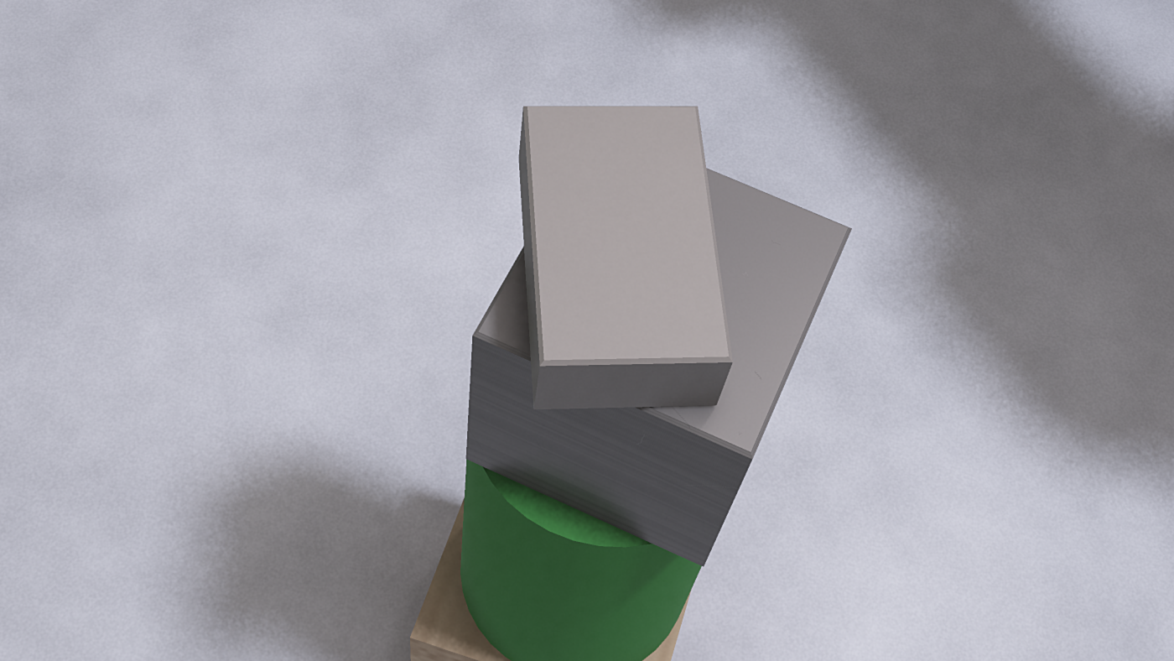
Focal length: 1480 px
does the camera sit more than 320 mm from the block located at [620, 258]
Write 1 for yes and 0 for no.
Answer: 0
Find which of the point at [788, 386] and the point at [736, 392] lies farther from the camera. Tell me briefly.
Answer: The point at [788, 386] is the more distant one.
Which of the point at [683, 642] and the point at [556, 609] is at the greater distance from the camera? Tell me briefly.
Answer: The point at [683, 642] is the more distant one.
